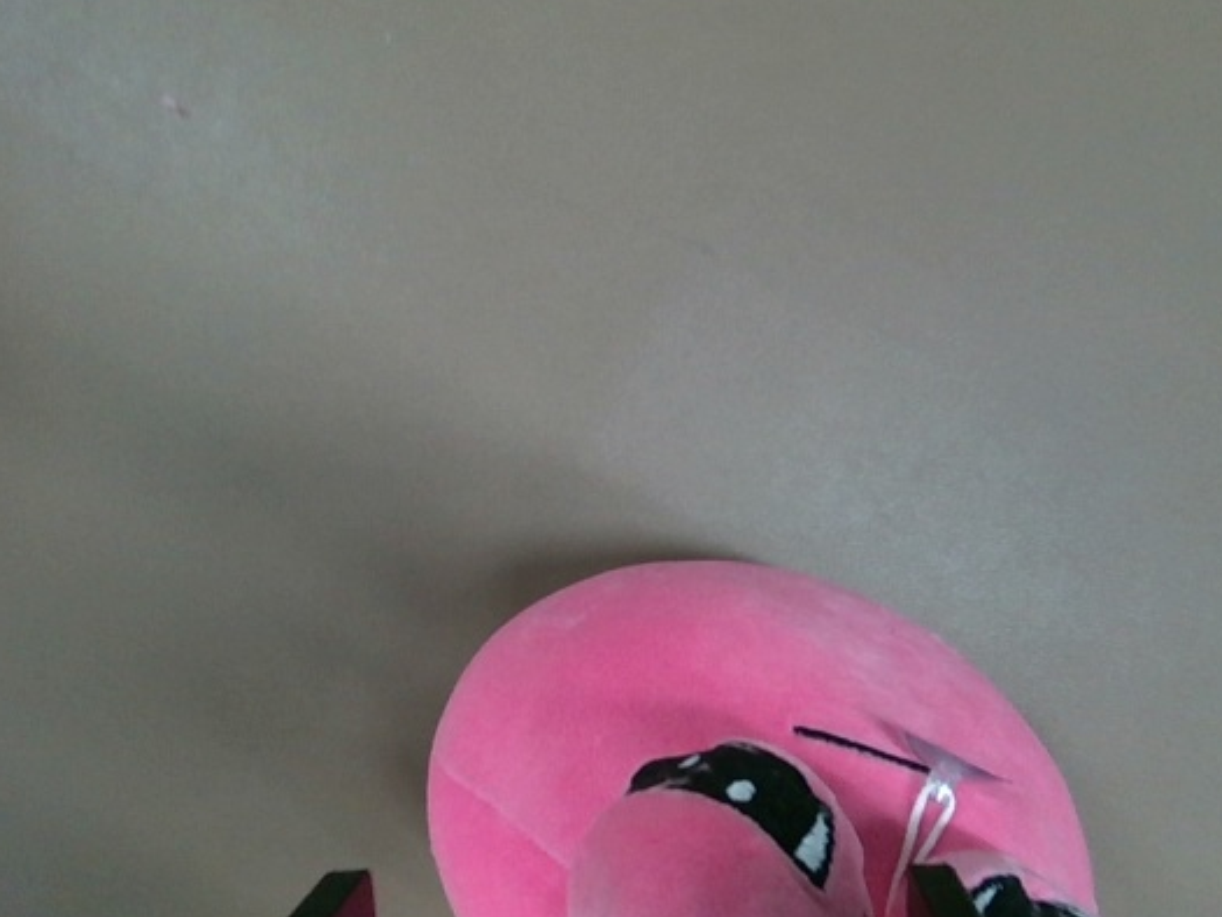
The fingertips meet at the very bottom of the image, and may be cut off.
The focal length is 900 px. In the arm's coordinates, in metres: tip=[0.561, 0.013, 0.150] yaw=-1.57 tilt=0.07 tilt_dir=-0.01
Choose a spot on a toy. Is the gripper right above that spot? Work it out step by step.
Toy: pixel (720, 762)
Spot straight below the gripper: (642, 883)
Error right in the picture ≈ 0.014 m
Error up in the picture ≈ 0.021 m
Picture right, in the arm's axes = (cos(yaw), sin(yaw)) = (cos(-1.57), sin(-1.57)) = (0.001, -1.000)
Picture up, in the arm's axes = (-sin(yaw), cos(yaw)) = (1.000, 0.001)
Move = error right × picture right + error up × picture up = 0.014 × (0.001, -1.000) + 0.021 × (1.000, 0.001) = (0.021, -0.014) m
Target = tip + move = (0.561, 0.013) + (0.021, -0.014) = (0.582, -0.001) m
Distance to move = √(0.021² + (-0.014)²) = 0.025 m
Lined up (within 0.02 m)? 0.025 ≥ 0.02, so no
